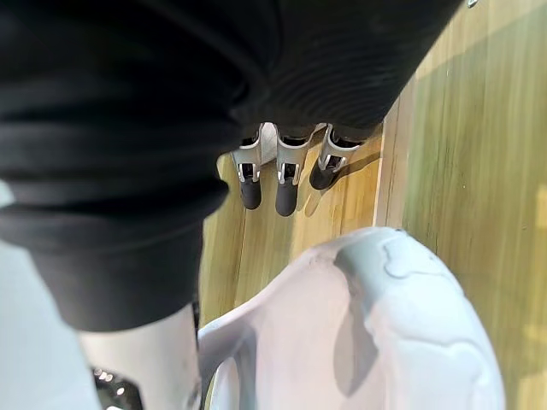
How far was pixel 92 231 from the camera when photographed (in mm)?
44

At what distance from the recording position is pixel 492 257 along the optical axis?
0.632 ft

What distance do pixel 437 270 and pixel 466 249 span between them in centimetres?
13.0

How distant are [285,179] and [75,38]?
122 mm

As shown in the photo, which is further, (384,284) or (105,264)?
(384,284)

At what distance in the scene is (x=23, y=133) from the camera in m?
0.038

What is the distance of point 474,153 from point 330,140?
0.514 ft

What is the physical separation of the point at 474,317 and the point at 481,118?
172 millimetres

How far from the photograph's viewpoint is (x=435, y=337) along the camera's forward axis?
0.090m

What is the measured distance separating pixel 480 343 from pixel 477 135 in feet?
0.576

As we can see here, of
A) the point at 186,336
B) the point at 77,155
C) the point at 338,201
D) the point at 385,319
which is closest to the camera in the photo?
the point at 77,155

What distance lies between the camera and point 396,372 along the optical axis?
0.285 ft

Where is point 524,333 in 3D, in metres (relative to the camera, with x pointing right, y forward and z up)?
(0.179, 0.174, -0.082)

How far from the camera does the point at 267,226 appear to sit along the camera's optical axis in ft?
0.758

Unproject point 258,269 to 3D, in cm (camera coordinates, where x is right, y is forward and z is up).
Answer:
(-0.8, 24.4, -5.2)

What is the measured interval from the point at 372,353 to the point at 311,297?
3.5 centimetres

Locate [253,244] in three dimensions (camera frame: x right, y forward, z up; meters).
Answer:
(-0.013, 0.253, -0.029)

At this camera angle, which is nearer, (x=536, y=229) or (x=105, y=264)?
(x=105, y=264)

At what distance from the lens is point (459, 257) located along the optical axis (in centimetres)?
20.7

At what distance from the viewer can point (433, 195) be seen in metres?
0.219

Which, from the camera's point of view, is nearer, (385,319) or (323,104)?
(323,104)

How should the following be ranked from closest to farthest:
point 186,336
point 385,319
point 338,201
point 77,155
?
point 77,155, point 186,336, point 385,319, point 338,201

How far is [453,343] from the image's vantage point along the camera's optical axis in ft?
0.292
